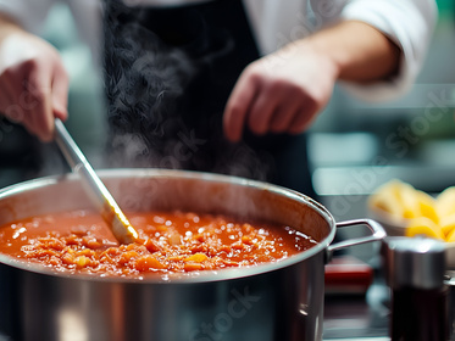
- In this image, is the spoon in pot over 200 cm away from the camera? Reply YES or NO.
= NO
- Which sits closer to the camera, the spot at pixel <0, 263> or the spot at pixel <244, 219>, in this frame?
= spot at pixel <0, 263>
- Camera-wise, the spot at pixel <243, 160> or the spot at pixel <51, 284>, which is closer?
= spot at pixel <51, 284>
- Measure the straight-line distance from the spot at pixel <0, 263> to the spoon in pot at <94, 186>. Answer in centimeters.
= 19.4
